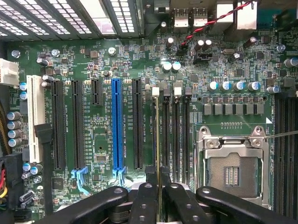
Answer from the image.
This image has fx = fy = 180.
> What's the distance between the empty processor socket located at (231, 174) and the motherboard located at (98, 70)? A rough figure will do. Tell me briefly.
approx 17 cm
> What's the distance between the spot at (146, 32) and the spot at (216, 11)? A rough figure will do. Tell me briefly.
approx 7 cm
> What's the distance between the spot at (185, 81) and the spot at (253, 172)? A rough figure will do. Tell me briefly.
approx 12 cm
